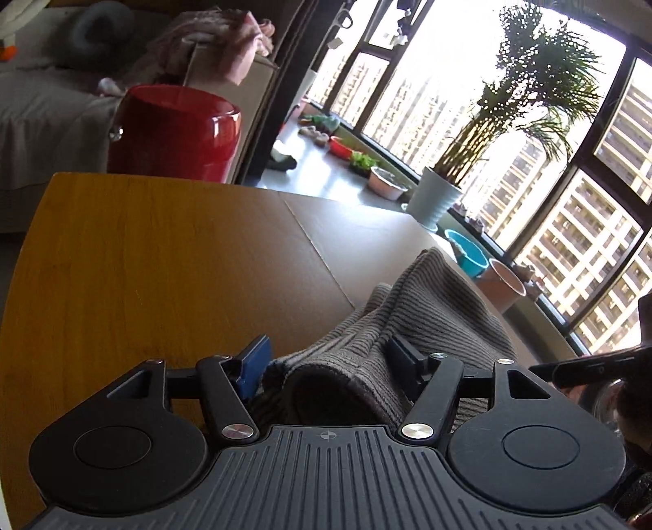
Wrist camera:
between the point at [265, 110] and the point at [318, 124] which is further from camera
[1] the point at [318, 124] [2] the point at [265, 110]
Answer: 1
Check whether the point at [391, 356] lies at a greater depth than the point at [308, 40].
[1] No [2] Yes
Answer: 1
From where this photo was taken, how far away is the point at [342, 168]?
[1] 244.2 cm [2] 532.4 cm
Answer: 1
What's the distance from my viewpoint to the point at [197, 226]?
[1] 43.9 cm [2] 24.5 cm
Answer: 2
